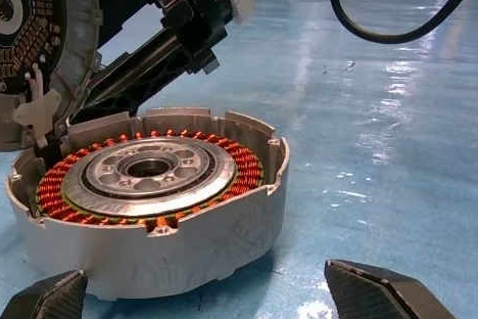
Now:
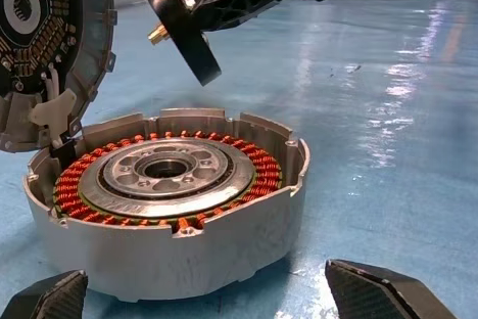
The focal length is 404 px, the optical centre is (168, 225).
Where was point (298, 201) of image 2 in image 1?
[277, 200]
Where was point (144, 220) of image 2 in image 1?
[123, 219]
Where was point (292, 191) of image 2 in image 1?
[269, 190]
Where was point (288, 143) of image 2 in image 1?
[271, 142]
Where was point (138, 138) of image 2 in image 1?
[123, 138]
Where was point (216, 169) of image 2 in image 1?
[197, 168]
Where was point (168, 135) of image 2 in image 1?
[153, 134]
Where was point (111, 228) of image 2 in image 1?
[88, 227]
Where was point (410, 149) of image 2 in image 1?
[399, 147]
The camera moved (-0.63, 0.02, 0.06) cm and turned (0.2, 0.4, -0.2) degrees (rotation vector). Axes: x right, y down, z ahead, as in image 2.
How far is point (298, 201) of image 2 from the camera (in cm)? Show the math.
Same point in image 1: (277, 200)
Lens distortion: small
Corrected for the turn = (277, 200) rotated by (-0.2, -0.4, 0.2) degrees = (274, 202)
Shift in x = 274 - 298 = -24 px
Pixels from centre = 274 - 168 = 106 px
Depth = (focal length × move right - pixels from centre × move ahead) / shift = (404 × (-0.63) - 106 × 0.06) / (-24) = (-254.52 - 6.36) / (-24) = -260.88 / (-24) = 10.9 cm
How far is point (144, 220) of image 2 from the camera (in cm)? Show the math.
Same point in image 1: (123, 219)
Lens distortion: small
Corrected for the turn = (123, 219) rotated by (-0.2, -0.4, 0.2) degrees = (120, 220)
Shift in x = 120 - 144 = -24 px
Pixels from centre = 120 - 168 = -48 px
Depth = (focal length × move right - pixels from centre × move ahead) / shift = (404 × (-0.63) - (-48) × 0.06) / (-24) = (-254.52 - (-2.88)) / (-24) = -251.64 / (-24) = 10.5 cm
